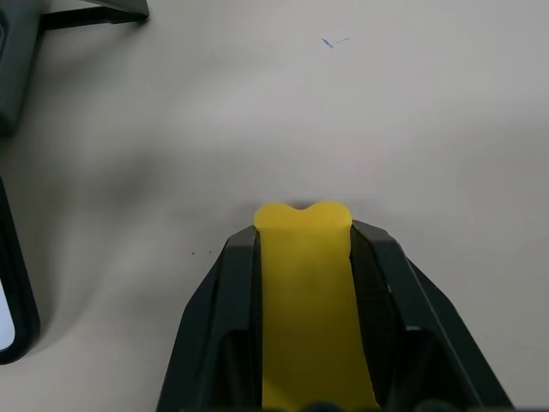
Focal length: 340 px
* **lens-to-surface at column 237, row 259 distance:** 7.3 cm
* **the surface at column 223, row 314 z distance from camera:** 6.3 cm
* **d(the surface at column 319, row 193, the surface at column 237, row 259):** 4.9 cm
